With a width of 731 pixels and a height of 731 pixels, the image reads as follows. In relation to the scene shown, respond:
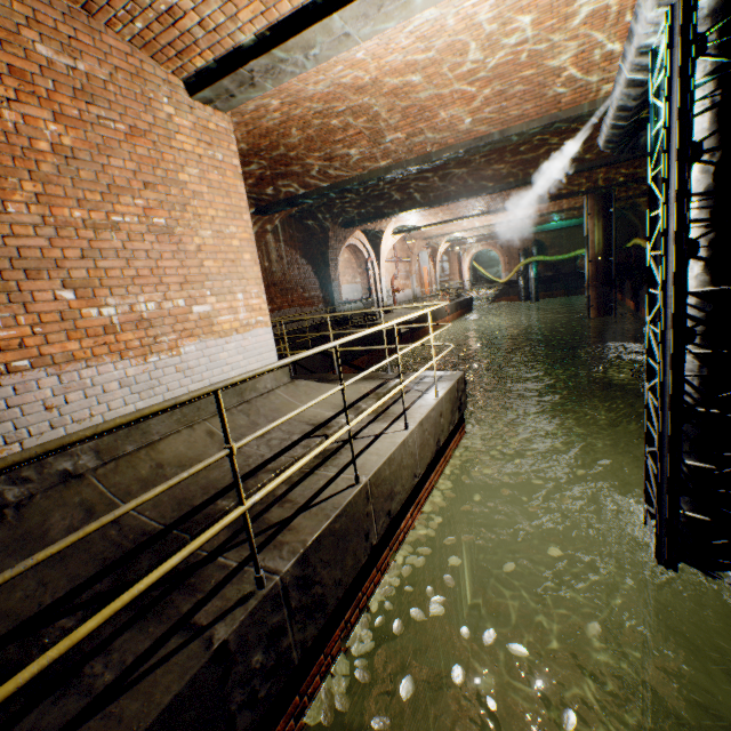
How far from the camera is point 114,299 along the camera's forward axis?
3.68 meters

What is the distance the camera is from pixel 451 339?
24.7 metres

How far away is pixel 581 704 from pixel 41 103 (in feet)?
33.2

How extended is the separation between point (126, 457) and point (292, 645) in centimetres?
235

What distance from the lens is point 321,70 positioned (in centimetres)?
475

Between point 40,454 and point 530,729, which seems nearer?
point 40,454

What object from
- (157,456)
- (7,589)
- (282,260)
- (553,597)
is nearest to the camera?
(7,589)

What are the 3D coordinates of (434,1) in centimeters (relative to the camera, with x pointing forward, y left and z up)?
(350, -66, 348)

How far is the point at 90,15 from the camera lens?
3.55 metres

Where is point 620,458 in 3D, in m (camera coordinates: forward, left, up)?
(12.29, -8.58, -3.13)

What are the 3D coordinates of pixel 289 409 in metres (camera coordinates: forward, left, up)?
(5.05, 1.05, -0.61)

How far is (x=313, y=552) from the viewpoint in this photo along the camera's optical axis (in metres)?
2.66

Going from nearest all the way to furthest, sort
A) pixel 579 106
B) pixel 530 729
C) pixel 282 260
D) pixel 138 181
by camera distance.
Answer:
1. pixel 138 181
2. pixel 530 729
3. pixel 579 106
4. pixel 282 260

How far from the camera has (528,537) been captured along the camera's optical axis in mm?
9602

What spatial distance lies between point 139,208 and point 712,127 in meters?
5.10

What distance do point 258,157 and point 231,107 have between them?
3160mm

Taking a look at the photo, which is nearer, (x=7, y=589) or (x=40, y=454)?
(x=40, y=454)

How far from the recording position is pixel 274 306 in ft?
42.4

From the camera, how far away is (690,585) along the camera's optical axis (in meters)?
3.44

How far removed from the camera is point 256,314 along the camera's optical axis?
5.37 meters

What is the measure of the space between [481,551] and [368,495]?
7156mm

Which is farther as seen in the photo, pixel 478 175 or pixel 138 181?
pixel 478 175

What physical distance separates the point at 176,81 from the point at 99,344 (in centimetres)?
328
